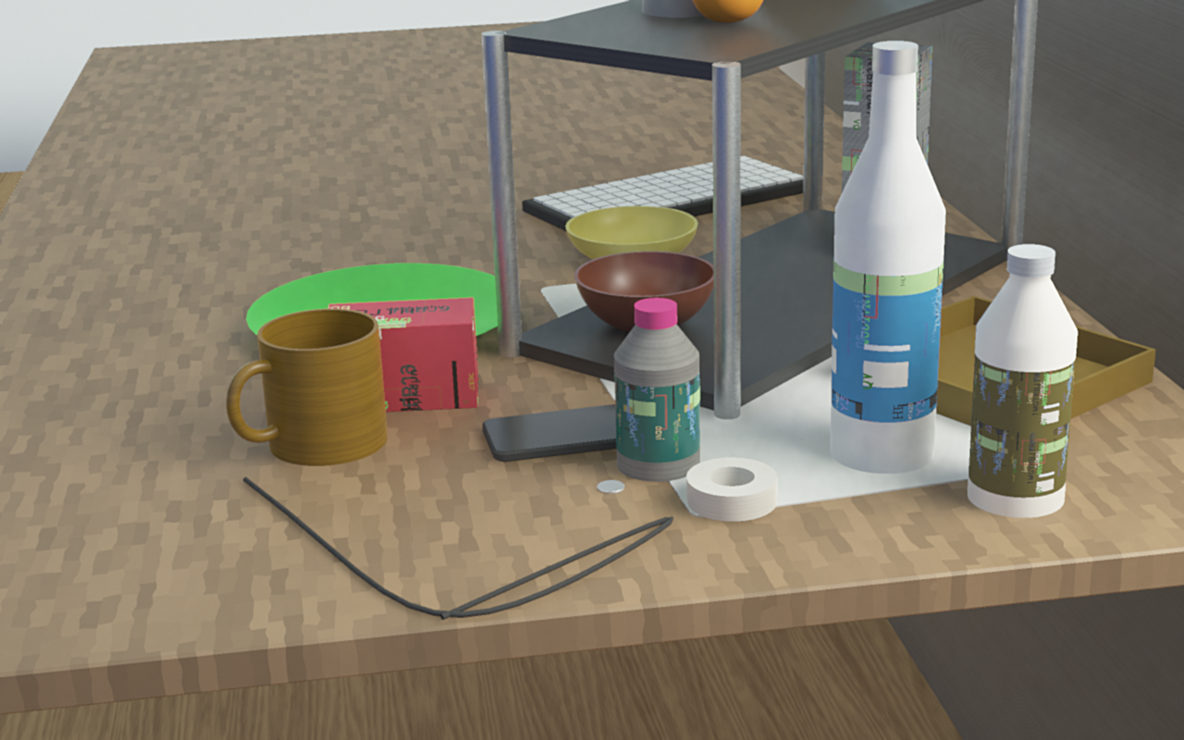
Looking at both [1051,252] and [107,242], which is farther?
[107,242]

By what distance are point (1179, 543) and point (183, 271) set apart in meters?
1.016

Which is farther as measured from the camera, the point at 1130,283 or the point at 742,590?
the point at 1130,283

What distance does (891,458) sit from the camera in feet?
4.077

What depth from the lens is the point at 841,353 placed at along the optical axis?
1.235m

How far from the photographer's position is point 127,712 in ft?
8.822

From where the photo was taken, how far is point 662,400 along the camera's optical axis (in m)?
1.223

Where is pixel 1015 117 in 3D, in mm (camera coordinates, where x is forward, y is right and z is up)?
(1629, 397, 237)

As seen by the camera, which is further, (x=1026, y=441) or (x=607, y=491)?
(x=607, y=491)

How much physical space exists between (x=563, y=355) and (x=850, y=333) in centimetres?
31.0

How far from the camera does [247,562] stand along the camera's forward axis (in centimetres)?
115.4

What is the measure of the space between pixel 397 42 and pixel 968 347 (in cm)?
157.3

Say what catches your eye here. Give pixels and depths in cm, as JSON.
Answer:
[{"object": "bottle", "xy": [887, 286], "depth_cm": 119.5}, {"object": "keyboard", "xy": [667, 191], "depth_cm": 188.7}]

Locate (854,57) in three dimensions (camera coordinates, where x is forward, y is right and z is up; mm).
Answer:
(1584, 239, 285)

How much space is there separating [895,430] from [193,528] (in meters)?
0.498

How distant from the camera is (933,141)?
2454 millimetres

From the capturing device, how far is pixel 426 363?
1370 millimetres

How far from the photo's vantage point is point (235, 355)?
1513mm
